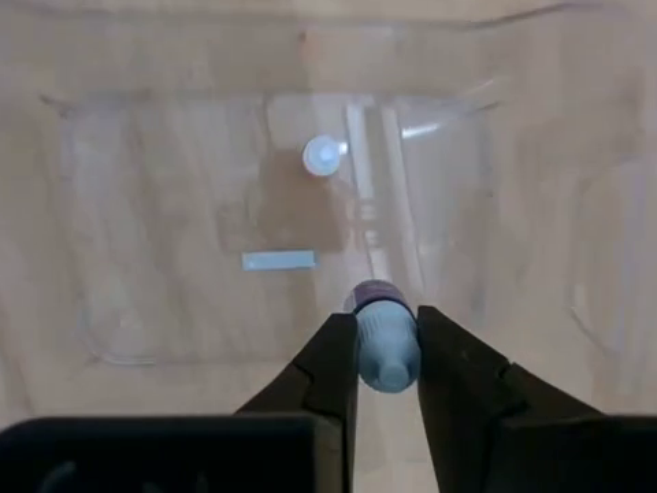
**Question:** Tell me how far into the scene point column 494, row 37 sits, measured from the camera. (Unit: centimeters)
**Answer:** roughly 23.7 cm

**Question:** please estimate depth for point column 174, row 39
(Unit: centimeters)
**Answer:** roughly 22.3 cm

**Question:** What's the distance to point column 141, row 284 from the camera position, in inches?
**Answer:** roughly 9.6 in

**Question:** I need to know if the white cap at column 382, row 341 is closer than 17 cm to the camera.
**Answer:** yes

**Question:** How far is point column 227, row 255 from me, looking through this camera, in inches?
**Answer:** roughly 9.7 in

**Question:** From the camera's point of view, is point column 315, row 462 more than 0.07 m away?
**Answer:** no

